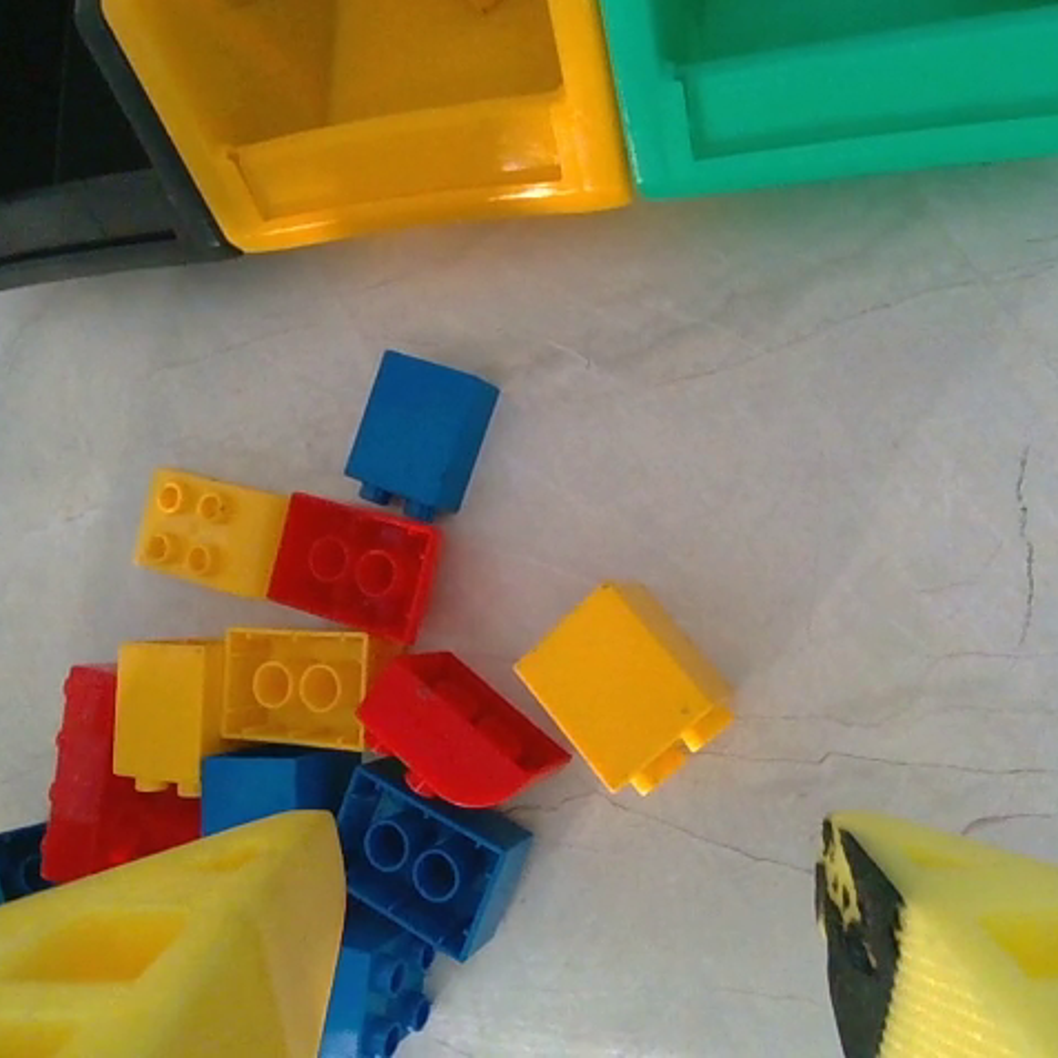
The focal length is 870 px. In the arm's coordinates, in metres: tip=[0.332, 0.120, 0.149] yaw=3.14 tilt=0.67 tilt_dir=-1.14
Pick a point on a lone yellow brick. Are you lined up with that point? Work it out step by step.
Lone yellow brick: at (619, 686)
Going straight down, the gripper lands at: (747, 735)
Offset right in the image ≈ -0.025 m
Offset up in the image ≈ 0.013 m
Image right, in the arm's axes = (cos(yaw), sin(yaw)) = (cos(3.14), sin(3.14)) = (-1.000, 0.002)
Image up, in the arm's axes = (-sin(yaw), cos(yaw)) = (-0.002, -1.000)
Move = offset right × image right + offset up × image up = -0.025 × (-1.000, 0.002) + 0.013 × (-0.002, -1.000) = (0.025, -0.013) m
New position = tip + move = (0.332, 0.120) + (0.025, -0.013) = (0.357, 0.107) m
Length of the move = √(0.025² + (-0.013)²) = 0.028 m
Lined up (within 0.02 m)? 0.028 ≥ 0.02, so no
